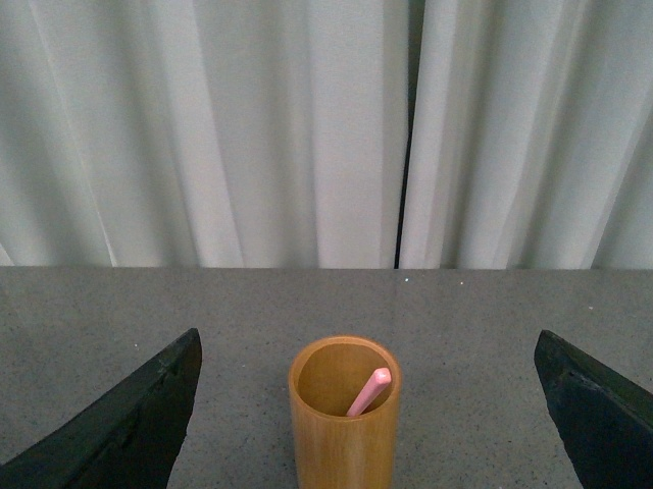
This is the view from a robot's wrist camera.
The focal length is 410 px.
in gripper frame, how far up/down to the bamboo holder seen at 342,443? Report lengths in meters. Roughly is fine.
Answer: down: 0.17 m
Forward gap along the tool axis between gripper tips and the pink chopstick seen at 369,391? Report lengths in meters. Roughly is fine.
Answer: roughly 0.07 m
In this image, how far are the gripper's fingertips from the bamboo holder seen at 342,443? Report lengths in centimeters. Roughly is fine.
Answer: roughly 19 cm
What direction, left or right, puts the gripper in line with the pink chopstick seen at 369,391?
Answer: right
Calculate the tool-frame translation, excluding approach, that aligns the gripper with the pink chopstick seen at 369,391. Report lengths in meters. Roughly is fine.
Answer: right: 0.01 m; down: 0.10 m
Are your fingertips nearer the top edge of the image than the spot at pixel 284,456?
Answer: yes
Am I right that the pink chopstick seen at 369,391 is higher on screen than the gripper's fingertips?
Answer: no
